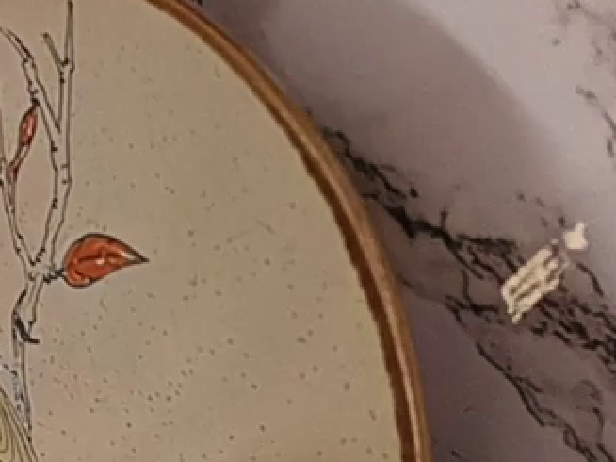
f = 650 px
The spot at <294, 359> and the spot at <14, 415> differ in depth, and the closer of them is the spot at <294, 359>.
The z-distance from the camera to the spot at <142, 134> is 10.2 centimetres.
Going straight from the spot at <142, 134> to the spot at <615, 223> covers 7.3 centimetres.
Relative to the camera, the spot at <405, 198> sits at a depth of 10.0 centimetres.
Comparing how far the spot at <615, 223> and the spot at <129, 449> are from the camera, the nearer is the spot at <615, 223>.
